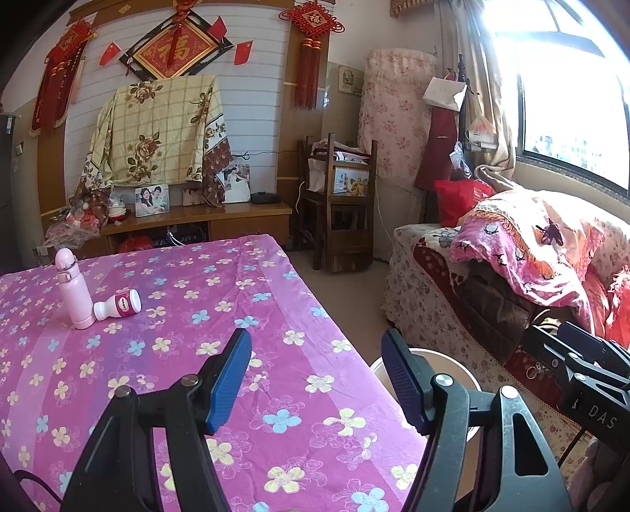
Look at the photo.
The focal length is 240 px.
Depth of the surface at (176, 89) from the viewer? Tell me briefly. The depth is 105.0 centimetres.
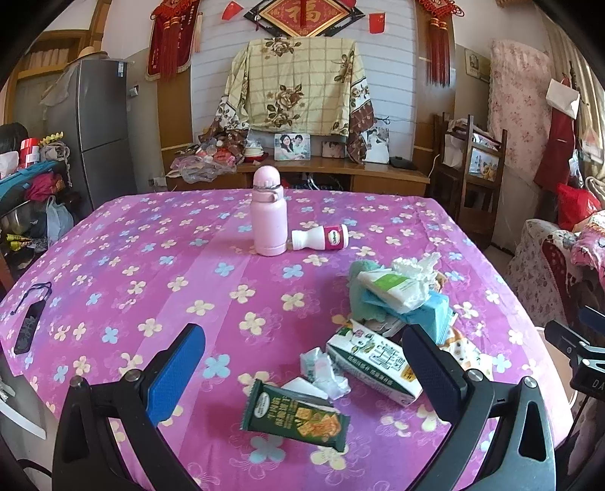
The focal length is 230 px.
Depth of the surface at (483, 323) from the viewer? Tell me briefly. The depth is 29.0 centimetres.
